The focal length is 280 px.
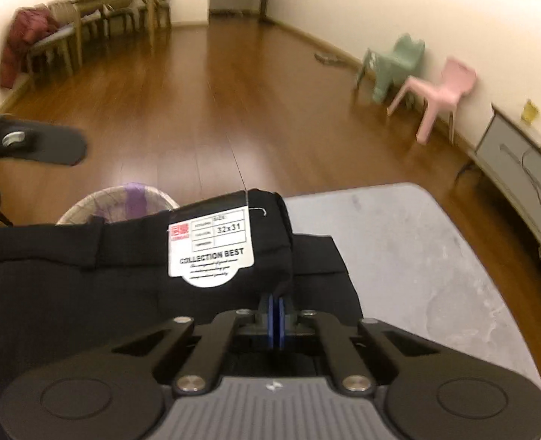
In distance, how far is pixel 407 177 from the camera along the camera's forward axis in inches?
43.41

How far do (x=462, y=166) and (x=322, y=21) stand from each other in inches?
87.96

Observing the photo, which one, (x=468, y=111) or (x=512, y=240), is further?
(x=468, y=111)

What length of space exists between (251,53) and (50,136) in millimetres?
2398

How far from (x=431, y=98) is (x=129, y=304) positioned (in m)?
1.672

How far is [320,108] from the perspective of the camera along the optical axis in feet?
4.684

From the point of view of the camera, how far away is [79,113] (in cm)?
126.2

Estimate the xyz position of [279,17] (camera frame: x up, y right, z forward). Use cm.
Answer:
(283.6, 11.2, 316.4)

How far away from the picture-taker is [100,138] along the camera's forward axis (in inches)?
42.80

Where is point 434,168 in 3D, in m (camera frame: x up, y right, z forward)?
(0.266, 0.808, 1.201)

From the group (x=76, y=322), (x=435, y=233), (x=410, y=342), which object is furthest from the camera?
(x=435, y=233)

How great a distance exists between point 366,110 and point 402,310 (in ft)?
5.265

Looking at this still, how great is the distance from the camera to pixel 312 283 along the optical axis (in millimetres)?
162

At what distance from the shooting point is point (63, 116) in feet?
4.102

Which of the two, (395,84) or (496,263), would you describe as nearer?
(496,263)

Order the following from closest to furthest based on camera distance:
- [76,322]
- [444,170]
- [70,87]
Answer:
[76,322] < [444,170] < [70,87]

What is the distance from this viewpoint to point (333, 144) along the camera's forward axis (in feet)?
3.888

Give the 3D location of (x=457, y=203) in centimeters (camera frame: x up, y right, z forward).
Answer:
(8.6, 82.9, 104.1)

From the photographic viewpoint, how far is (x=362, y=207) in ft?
0.792

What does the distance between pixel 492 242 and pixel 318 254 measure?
1.174 metres

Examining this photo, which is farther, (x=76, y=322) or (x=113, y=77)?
(x=113, y=77)

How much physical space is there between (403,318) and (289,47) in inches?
110.87

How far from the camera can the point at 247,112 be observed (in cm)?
129.4
